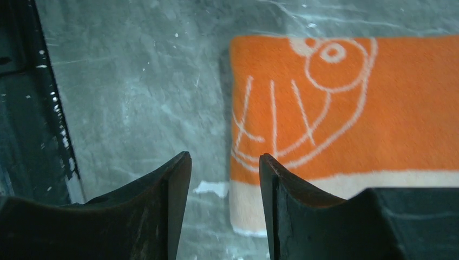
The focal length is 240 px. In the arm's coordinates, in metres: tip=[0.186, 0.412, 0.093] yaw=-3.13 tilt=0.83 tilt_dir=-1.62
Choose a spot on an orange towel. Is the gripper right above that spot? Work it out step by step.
Orange towel: pixel (346, 102)
Going straight down, the gripper lands at: (222, 144)
Gap right in the image ≈ 0.110 m
Gap up in the image ≈ 0.040 m
Image right, in the arm's axes = (cos(yaw), sin(yaw)) = (cos(-3.13), sin(-3.13)) = (-1.000, -0.012)
Image up, in the arm's axes = (-sin(yaw), cos(yaw)) = (0.012, -1.000)
Move = gap right * image right + gap up * image up = 0.110 * (-1.000, -0.012) + 0.040 * (0.012, -1.000) = (-0.110, -0.041) m
Goal = tip + move = (0.186, 0.412) + (-0.110, -0.041) = (0.076, 0.371) m
Length of the move = sqrt((-0.110)^2 + (-0.041)^2) = 0.117 m
Lined up (within 0.02 m)? 0.117 >= 0.02, so no
